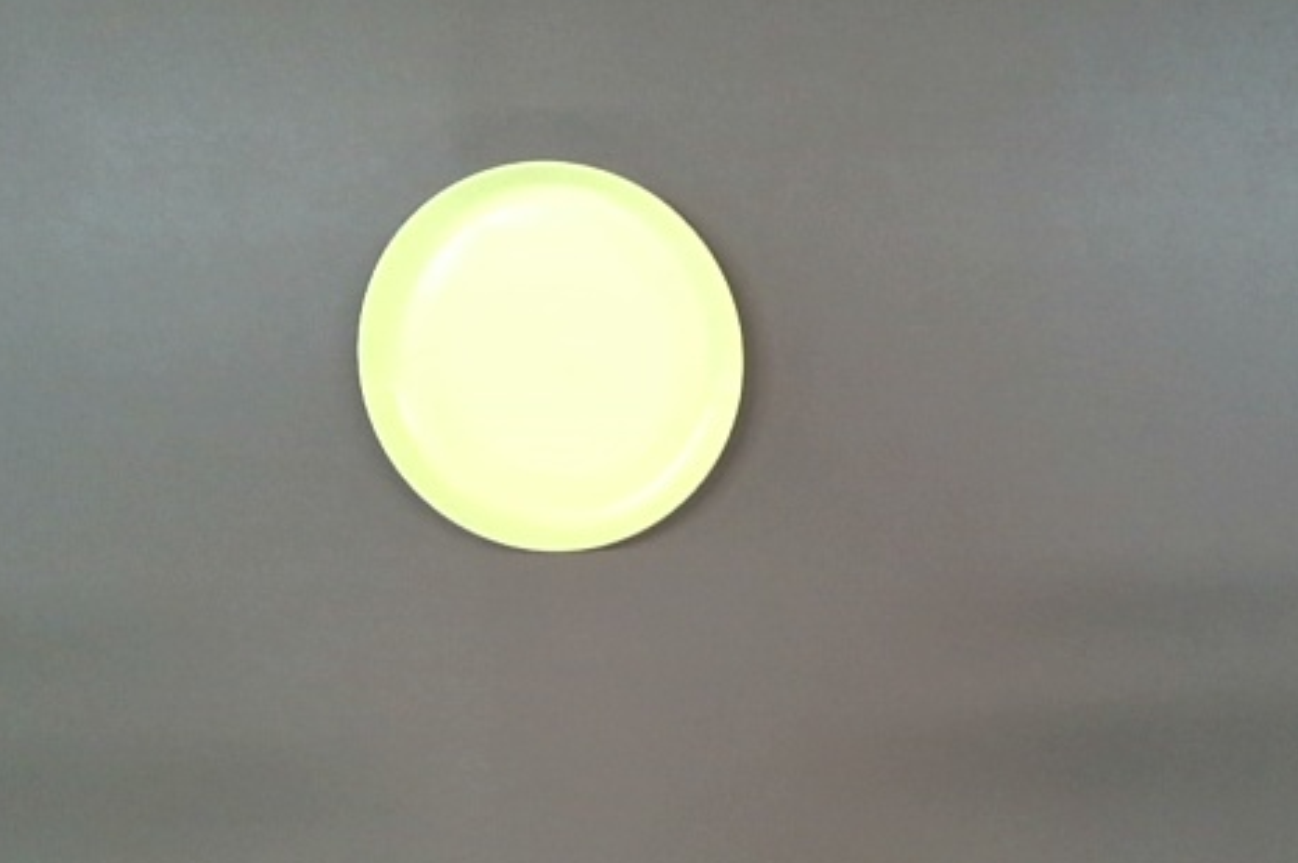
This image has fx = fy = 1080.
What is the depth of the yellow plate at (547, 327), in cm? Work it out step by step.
Actual size ≈ 18.7 cm
Opposite edges: (551, 162), (551, 549)
Apparent size = 549 - 162 = 387 px
Distance from the camera = focal length · actual size / apparent size = 1080 · 18.7 / 387 = 52.2 cm
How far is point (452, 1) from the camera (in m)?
0.502
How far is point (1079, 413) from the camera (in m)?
0.548
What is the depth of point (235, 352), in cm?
53.3
